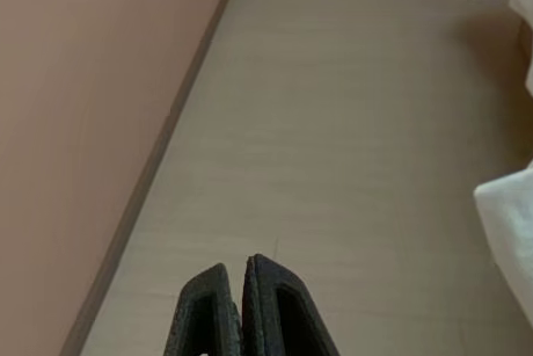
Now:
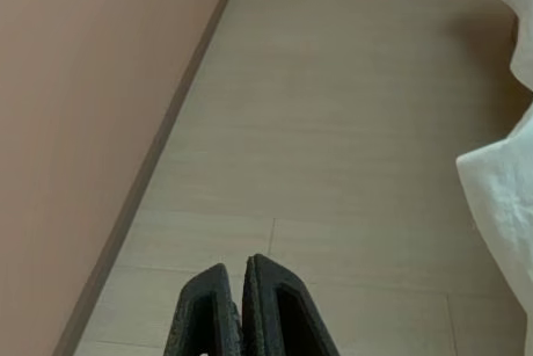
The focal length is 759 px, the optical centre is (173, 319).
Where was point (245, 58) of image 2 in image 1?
[245, 66]
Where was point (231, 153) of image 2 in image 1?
[231, 168]
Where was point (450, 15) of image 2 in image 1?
[454, 20]
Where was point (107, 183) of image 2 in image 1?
[101, 205]
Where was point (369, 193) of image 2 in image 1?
[375, 210]
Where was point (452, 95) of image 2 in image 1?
[459, 105]
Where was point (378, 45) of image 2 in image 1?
[382, 52]
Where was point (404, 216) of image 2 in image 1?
[412, 234]
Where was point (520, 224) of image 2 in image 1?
out of view
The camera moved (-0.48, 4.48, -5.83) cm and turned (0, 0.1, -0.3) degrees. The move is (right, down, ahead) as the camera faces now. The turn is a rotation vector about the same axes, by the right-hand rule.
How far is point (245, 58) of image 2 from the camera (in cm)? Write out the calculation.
In image 1: (245, 66)
Lens distortion: small
Corrected for the turn = (245, 66) rotated by (0, -0.1, 0.3) degrees = (245, 66)
Parallax in y = 66 - 58 = 8 px, too small to triangulate
Depth ≈ 213.0 cm
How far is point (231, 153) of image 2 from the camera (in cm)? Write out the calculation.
In image 1: (231, 168)
Lens distortion: small
Corrected for the turn = (231, 168) rotated by (0, -0.1, 0.3) degrees = (230, 168)
Parallax in y = 168 - 153 = 15 px
Pixels from centre = 168 - 319 = -151 px
Depth = (focal length * move down - pixels from centre * move ahead) / parallax = (759 * 4.48 - (-151) * (-5.83)) / 15 = (3400.32 - 880.33) / 15 = 2519.99 / 15 = 168.0 cm
